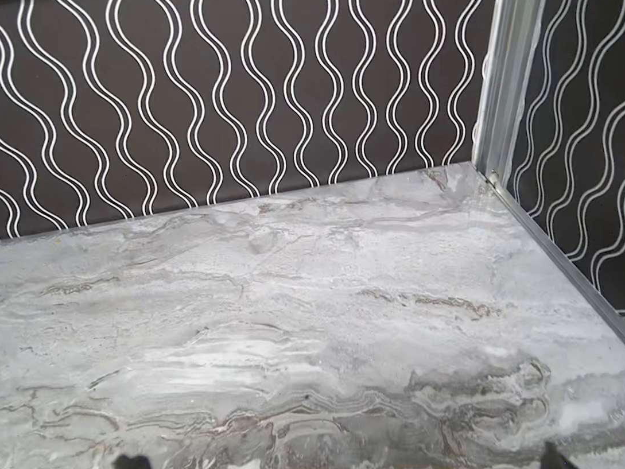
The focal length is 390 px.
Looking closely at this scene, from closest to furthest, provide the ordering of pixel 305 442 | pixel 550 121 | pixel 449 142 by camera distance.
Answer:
pixel 305 442 < pixel 550 121 < pixel 449 142

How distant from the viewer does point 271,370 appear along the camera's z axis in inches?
11.88

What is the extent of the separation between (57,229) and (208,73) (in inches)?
10.89

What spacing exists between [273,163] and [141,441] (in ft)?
1.082

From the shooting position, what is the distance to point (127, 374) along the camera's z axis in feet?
1.046

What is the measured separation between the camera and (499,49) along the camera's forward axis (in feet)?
1.457

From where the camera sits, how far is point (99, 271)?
0.422 m

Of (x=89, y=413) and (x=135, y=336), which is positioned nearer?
(x=89, y=413)

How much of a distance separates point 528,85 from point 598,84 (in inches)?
4.53

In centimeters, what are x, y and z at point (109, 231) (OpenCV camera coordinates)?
(-23.3, -0.2, 47.5)

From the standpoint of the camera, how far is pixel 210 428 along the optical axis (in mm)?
274

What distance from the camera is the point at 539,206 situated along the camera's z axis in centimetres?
46.0

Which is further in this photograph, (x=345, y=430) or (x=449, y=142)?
(x=449, y=142)

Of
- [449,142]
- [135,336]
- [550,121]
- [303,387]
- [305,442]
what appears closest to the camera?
[305,442]

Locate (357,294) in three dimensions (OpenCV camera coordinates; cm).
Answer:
(4.2, 5.2, 34.8)

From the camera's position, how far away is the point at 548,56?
406mm

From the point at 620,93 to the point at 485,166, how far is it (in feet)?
0.667

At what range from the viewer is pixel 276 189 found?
1.741 ft

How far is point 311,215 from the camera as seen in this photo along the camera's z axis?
0.447m

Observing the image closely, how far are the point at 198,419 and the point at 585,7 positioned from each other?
46.8 centimetres

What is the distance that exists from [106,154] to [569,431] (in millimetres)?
523

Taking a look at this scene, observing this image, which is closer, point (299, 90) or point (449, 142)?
point (299, 90)

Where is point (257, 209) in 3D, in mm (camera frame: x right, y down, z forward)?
(-64, -27, 471)
